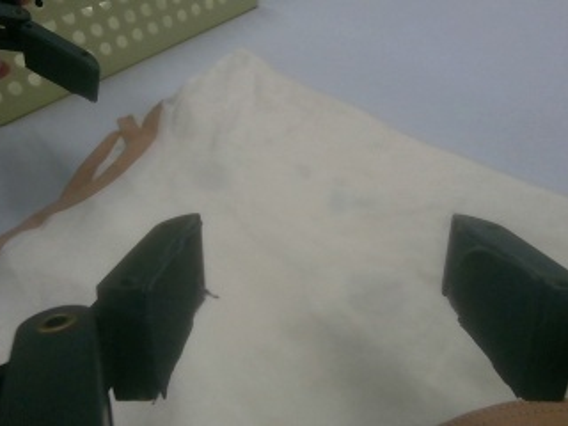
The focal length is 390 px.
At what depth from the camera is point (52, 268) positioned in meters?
0.19

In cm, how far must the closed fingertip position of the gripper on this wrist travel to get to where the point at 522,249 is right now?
5.1

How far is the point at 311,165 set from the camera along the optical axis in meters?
0.22

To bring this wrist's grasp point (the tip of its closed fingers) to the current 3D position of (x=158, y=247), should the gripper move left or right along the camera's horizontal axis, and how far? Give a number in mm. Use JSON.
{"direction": "left", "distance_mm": 37}

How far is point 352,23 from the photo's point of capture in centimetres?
33.6

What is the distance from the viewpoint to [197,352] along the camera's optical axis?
152 mm

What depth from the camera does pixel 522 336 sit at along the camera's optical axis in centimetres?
7.2

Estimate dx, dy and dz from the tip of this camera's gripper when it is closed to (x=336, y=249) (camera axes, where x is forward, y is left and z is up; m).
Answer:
(0.065, -0.013, -0.010)

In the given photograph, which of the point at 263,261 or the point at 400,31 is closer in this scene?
the point at 263,261

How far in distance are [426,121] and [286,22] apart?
0.648 feet

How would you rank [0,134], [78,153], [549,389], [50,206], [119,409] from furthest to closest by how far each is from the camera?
[0,134] > [78,153] > [50,206] > [119,409] > [549,389]

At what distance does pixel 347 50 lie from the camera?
304mm

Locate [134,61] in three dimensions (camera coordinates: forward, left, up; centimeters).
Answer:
(34.1, 13.2, 13.4)

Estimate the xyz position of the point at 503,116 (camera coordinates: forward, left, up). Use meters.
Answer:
(0.223, -0.129, 0.057)

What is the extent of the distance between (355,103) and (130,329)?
0.22 metres

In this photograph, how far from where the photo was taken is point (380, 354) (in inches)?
5.60

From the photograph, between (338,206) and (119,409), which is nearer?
(119,409)

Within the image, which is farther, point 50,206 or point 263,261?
point 50,206

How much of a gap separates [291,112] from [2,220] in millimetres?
185

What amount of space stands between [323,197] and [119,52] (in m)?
0.24

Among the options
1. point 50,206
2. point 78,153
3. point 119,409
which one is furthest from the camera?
point 78,153

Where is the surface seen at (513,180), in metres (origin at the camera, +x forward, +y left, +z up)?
(0.189, -0.114, 0.016)

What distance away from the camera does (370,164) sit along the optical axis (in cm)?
21.2

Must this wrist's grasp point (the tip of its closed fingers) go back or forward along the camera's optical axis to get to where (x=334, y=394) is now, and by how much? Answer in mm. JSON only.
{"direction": "forward", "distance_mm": 23}

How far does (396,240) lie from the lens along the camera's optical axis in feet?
0.57

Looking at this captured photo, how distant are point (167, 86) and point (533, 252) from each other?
0.29m

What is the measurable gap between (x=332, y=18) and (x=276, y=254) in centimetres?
26.4
